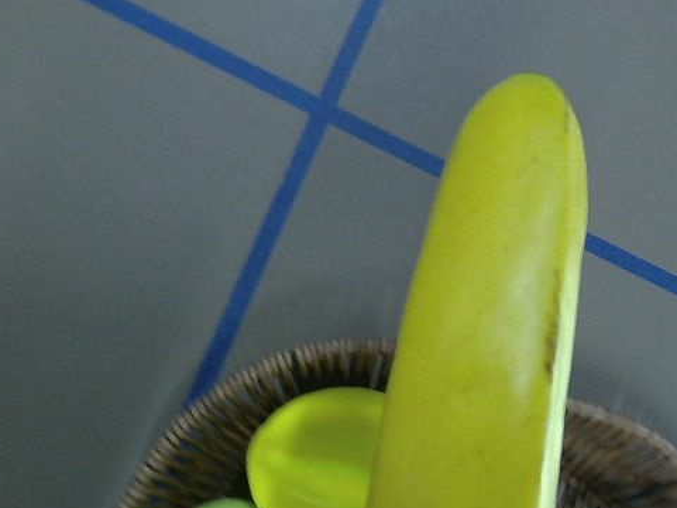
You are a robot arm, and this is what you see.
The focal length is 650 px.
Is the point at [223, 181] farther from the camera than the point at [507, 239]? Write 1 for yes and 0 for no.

1

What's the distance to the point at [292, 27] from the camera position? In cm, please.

34.4

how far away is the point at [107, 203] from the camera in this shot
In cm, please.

32.6

